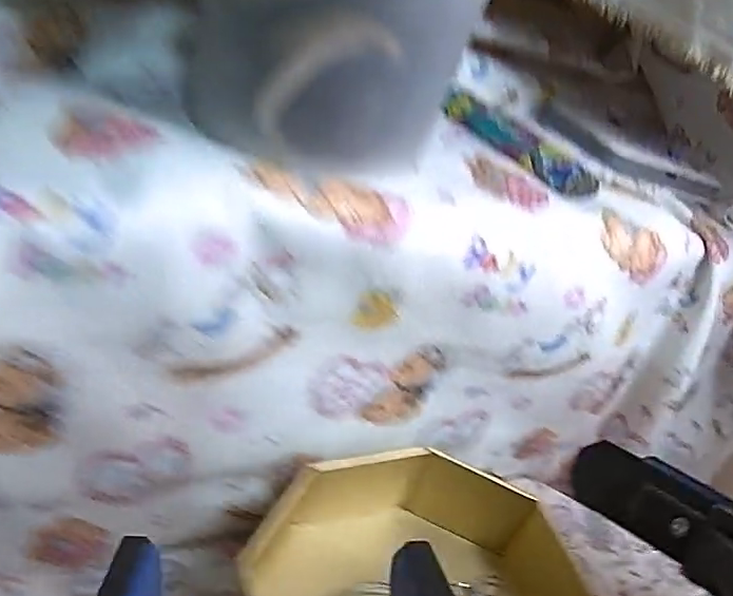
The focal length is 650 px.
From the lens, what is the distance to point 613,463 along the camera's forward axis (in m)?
0.163

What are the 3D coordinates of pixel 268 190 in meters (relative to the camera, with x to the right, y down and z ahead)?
(-0.024, -0.027, 0.158)

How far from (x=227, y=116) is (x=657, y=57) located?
0.924 feet

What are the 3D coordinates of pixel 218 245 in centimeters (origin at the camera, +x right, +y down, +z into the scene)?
(-3.5, -1.3, 15.4)

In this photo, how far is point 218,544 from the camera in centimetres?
22.7

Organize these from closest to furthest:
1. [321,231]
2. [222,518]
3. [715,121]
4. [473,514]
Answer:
[321,231] → [222,518] → [473,514] → [715,121]

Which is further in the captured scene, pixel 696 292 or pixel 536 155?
pixel 696 292

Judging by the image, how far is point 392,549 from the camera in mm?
247

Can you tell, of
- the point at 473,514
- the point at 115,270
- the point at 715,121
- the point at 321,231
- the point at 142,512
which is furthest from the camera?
the point at 715,121

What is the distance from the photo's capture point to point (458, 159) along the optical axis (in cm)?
22.4

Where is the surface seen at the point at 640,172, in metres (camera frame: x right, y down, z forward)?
(0.126, -0.060, 0.275)

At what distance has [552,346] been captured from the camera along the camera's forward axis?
0.238 meters

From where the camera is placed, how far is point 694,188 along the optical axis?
29.6 cm

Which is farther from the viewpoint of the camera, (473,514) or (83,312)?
(473,514)

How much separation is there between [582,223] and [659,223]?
0.053 metres

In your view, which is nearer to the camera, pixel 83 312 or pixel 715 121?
pixel 83 312

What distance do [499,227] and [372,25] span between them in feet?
0.236

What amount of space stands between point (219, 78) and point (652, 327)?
8.74 inches

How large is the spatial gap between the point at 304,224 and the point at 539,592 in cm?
17.1

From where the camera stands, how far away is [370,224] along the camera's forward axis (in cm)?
17.0

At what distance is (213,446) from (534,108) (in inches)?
8.81

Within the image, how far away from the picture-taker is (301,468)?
225mm

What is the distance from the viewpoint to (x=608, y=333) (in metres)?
0.254
